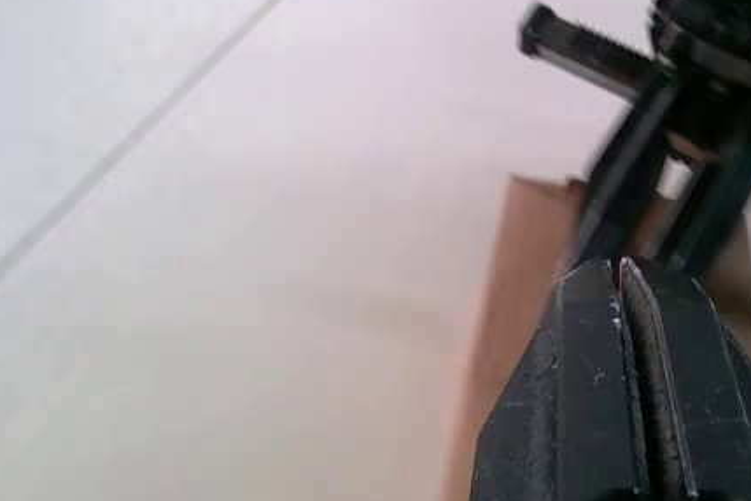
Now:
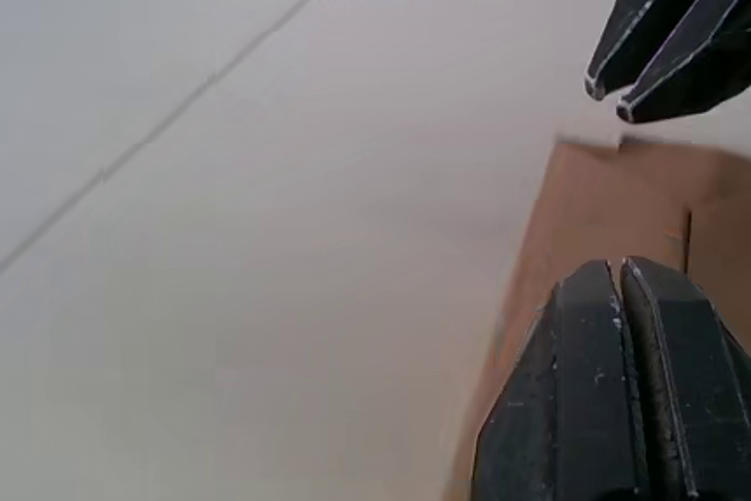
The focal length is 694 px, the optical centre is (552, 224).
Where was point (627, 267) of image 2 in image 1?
on the gripper
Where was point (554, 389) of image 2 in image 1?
on the gripper
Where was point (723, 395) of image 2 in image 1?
on the gripper
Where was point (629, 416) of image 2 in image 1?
on the gripper
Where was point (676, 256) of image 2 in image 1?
hidden
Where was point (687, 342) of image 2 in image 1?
on the gripper
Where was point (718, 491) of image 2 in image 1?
on the gripper
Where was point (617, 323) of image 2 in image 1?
on the gripper
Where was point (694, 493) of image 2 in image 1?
on the gripper
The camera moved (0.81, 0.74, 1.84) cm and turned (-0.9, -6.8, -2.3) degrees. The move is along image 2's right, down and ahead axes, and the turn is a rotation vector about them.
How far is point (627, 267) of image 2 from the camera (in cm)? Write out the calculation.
Match in image 1: it moves with the camera, so can't triangulate
Estimated depth: about 9.1 cm
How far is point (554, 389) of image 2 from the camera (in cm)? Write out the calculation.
Match in image 1: it moves with the camera, so can't triangulate
Estimated depth: about 6.6 cm
